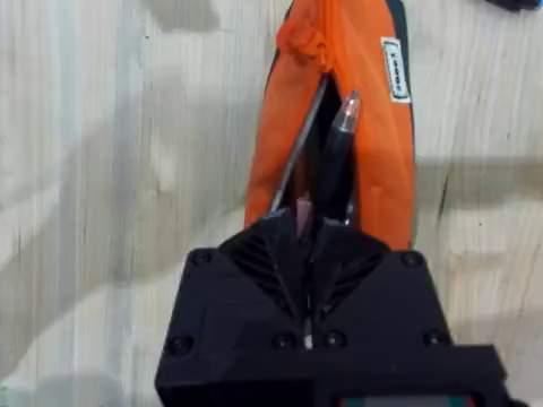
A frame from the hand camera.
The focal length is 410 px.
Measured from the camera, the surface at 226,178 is 12.3 inches away.
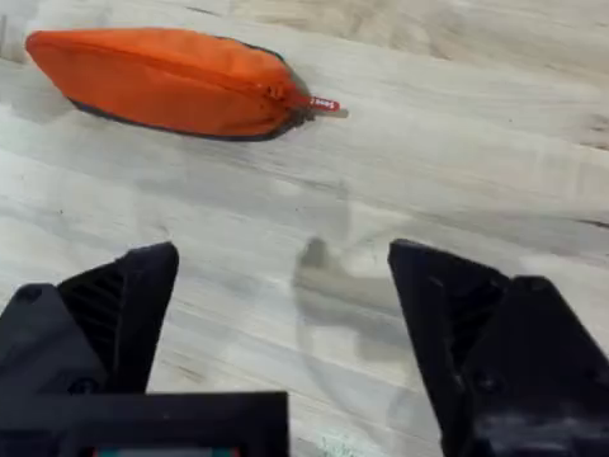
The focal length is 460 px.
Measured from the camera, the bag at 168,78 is 13.7 inches away.
